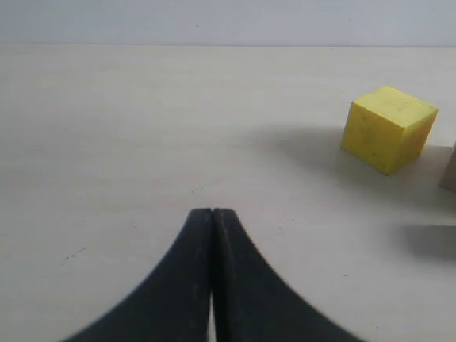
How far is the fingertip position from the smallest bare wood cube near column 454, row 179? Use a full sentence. The gap from the gripper tips to the smallest bare wood cube near column 454, row 179 is around 36.5 centimeters.
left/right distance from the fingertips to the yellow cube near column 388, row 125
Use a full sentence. The lateral move that lines the hand up with the yellow cube near column 388, row 125 is 16.7 centimeters to the right.
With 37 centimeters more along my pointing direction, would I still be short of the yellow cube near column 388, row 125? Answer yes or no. No.
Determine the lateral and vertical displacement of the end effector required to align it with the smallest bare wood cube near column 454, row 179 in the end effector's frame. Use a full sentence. To center the smallest bare wood cube near column 454, row 179 on the tool axis, the gripper moves 24.0 centimeters to the right and 10.9 centimeters down.
